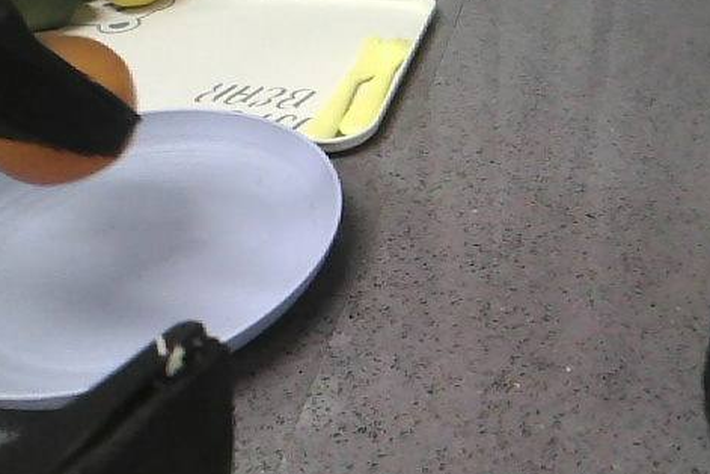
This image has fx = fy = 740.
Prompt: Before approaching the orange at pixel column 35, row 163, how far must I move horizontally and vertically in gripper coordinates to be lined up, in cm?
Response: You'd move 18.0 centimetres left and 4.0 centimetres down.

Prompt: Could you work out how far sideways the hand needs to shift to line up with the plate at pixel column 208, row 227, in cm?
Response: Maybe 14.1 centimetres left.

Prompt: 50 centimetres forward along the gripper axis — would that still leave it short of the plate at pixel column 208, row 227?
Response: No

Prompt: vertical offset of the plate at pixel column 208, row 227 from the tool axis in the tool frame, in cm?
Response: Go 11.0 centimetres down.

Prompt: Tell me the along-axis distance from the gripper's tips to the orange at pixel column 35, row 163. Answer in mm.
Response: Approximately 199 millimetres.

